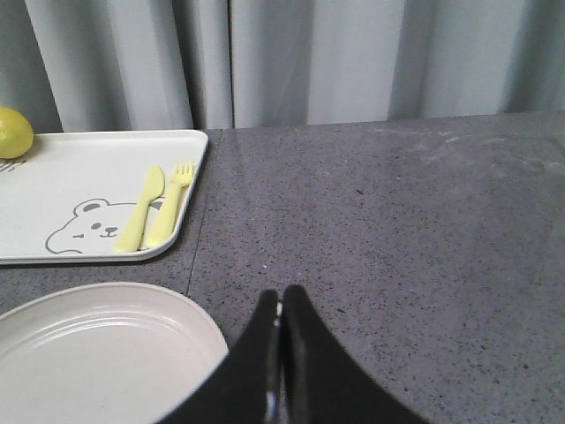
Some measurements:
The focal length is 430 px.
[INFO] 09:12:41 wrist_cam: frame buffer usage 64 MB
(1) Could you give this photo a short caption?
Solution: A robot gripper hovers over a dark counter near a white plate and a tray with yellow utensils.
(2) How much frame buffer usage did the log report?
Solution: The log reported a frame buffer usage of 64 MB.
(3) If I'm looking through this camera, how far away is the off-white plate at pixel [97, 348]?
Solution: 12.5 inches or so.
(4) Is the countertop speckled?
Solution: Yes, it is
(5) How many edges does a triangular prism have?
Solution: Nine edges
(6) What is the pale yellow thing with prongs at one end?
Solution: A fork
